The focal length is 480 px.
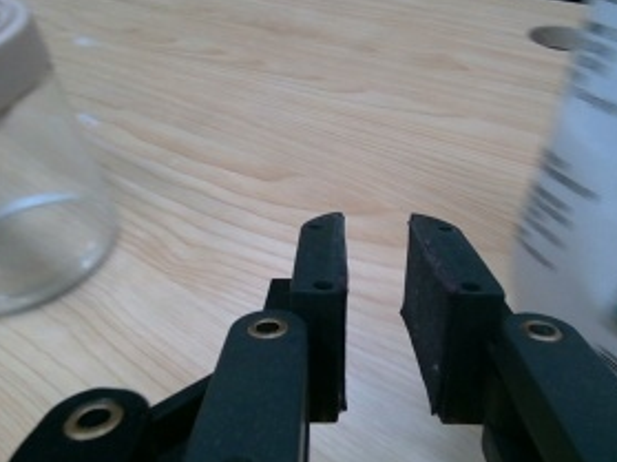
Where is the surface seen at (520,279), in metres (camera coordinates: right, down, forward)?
(0.051, 0.012, 0.112)

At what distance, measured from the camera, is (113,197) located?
238mm

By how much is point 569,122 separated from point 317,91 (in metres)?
0.22

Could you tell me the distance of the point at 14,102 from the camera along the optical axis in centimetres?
15.2

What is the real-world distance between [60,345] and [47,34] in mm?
323

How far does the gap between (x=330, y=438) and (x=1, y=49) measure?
0.15 m

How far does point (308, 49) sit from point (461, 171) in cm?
17.3

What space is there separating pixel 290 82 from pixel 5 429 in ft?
0.80

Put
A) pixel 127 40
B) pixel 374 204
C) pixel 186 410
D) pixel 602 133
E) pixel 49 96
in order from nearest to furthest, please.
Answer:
1. pixel 186 410
2. pixel 602 133
3. pixel 49 96
4. pixel 374 204
5. pixel 127 40

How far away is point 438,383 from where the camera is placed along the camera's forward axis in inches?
3.03

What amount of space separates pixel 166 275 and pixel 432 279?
0.14 m

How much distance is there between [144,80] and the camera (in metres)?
0.33

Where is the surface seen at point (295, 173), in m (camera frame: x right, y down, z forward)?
(-0.006, -0.029, 0.244)

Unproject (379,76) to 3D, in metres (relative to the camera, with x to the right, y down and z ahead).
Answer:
(0.047, -0.103, 0.318)

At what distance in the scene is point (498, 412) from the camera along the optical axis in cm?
7.0

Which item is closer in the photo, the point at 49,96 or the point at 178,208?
the point at 49,96

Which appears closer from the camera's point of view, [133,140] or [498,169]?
[498,169]

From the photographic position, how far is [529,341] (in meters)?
0.07

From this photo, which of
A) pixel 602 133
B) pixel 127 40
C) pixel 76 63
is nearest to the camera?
pixel 602 133

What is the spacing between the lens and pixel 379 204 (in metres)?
0.22

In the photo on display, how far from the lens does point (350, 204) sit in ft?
0.74

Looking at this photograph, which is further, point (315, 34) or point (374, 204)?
point (315, 34)

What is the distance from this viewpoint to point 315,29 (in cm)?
38.1
